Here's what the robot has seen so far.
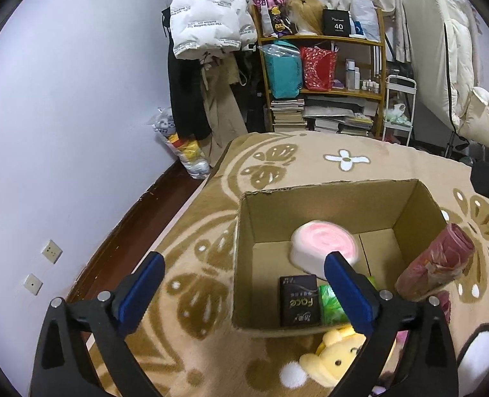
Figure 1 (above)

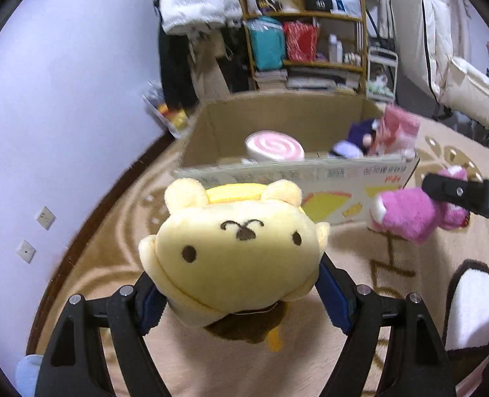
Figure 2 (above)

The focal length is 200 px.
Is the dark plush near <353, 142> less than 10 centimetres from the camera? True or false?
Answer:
false
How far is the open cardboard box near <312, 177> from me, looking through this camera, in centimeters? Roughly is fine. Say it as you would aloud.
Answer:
seventeen centimetres
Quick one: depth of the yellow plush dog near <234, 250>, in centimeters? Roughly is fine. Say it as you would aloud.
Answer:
seven centimetres
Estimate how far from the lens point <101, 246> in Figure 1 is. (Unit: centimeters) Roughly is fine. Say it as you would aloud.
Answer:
eighty-one centimetres
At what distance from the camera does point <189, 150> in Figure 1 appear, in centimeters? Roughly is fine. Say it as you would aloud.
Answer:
one hundred nine centimetres
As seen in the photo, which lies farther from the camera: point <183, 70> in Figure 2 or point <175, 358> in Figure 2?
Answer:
point <183, 70> in Figure 2
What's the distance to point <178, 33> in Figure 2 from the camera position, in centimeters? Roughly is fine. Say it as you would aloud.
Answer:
sixty-three centimetres
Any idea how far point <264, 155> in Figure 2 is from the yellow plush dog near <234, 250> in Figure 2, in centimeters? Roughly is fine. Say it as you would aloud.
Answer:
nineteen centimetres
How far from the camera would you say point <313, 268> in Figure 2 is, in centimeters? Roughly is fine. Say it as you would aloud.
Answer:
eight centimetres
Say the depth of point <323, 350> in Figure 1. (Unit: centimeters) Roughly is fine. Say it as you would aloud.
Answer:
fifteen centimetres
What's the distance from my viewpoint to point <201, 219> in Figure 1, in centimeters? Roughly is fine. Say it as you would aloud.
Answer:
thirty-seven centimetres
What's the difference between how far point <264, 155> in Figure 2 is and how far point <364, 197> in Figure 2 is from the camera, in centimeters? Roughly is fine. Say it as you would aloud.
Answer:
six centimetres
